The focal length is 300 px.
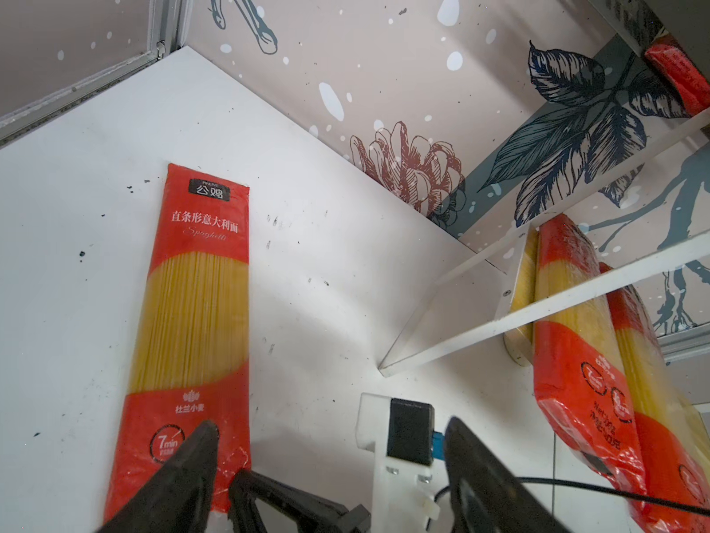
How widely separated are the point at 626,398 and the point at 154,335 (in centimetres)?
34.5

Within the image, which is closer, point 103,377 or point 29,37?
point 103,377

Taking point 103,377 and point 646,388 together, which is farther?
point 646,388

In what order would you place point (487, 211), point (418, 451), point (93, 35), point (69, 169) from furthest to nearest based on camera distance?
1. point (487, 211)
2. point (93, 35)
3. point (69, 169)
4. point (418, 451)

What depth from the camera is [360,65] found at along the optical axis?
474 millimetres

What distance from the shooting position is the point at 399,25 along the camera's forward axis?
0.435m

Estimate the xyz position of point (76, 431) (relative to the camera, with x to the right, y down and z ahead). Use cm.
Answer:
(-18.6, 10.3, 18.6)

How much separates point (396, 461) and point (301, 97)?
0.522 m

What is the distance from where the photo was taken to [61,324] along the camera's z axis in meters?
0.205

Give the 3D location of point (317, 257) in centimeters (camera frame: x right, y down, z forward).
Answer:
(-5.0, -1.1, 38.6)

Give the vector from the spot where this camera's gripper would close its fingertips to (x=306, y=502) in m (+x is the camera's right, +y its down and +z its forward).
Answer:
(-0.022, 0.090, 0.095)

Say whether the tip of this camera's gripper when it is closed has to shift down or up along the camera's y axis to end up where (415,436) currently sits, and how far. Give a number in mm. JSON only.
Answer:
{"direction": "down", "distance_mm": 42}

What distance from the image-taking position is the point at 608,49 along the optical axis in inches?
17.20

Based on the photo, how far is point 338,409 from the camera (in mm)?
304

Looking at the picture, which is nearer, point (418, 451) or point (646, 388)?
point (418, 451)

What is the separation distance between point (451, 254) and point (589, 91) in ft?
0.984

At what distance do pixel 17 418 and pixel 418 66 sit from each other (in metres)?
0.574

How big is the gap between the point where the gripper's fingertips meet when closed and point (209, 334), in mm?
173

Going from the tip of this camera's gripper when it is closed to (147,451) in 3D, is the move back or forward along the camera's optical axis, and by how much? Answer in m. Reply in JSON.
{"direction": "forward", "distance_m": 0.090}

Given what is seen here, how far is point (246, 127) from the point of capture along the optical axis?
42.7 cm

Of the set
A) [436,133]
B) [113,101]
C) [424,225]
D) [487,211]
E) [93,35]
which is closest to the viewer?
[113,101]

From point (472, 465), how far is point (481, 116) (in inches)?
21.38

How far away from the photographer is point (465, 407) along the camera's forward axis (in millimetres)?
411

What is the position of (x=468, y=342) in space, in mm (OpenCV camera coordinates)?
(99, 62, 277)

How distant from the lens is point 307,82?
1.630ft

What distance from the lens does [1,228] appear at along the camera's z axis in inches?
8.20

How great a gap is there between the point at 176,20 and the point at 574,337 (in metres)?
0.632
